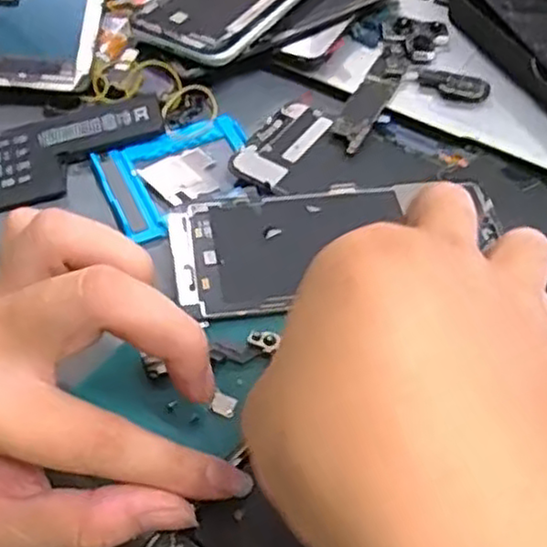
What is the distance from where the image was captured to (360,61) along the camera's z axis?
0.43m

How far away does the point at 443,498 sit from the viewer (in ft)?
0.39

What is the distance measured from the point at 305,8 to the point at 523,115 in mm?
144

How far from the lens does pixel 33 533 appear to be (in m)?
0.22

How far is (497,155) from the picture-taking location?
0.38 meters

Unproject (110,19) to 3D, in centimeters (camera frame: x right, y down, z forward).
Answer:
(-10.0, -15.2, 45.2)

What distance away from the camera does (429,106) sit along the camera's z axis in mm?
404

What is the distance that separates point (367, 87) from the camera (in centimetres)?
41.3

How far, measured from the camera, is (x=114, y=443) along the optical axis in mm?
221

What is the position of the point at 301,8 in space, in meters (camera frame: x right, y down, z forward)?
(0.016, -0.153, 0.441)

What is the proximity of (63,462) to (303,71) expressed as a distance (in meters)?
0.28

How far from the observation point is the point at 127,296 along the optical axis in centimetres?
21.6

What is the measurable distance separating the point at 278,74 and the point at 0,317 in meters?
0.26

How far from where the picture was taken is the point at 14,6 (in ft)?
1.46

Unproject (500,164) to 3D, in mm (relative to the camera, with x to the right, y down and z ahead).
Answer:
(119, -55, 380)

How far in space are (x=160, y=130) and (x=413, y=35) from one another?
0.16m

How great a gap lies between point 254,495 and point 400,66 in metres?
0.28
